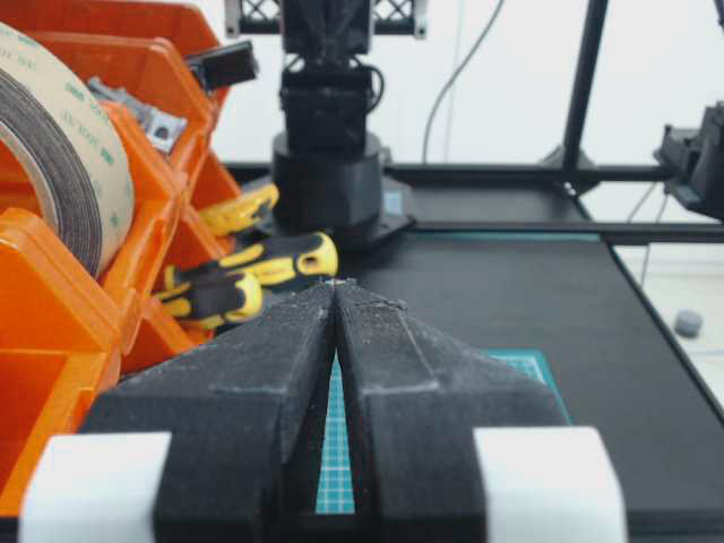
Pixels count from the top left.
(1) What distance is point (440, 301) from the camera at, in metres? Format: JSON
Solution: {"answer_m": 0.678}
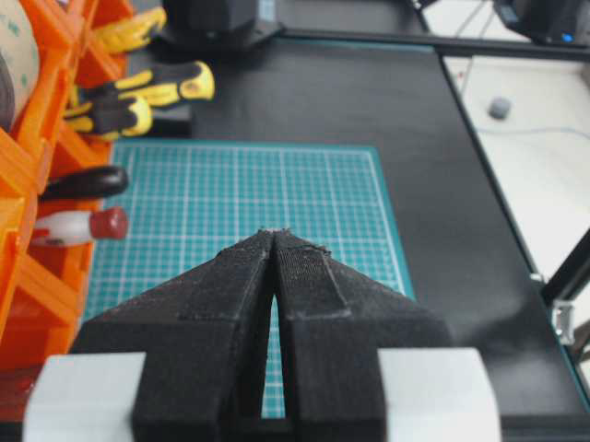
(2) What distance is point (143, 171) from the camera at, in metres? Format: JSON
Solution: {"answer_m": 0.627}
